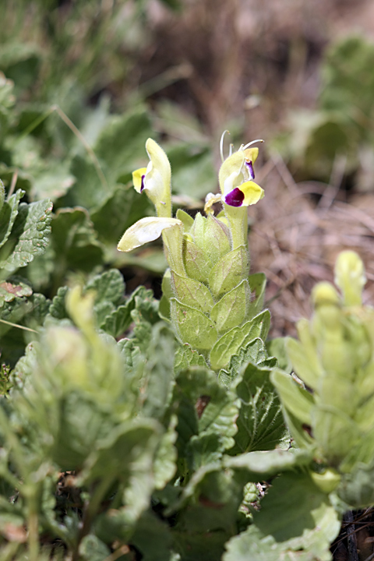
**To grasp the flower with purple marking at pixel (155, 179), what opening width is needed (centimetres)?**
0.9 centimeters

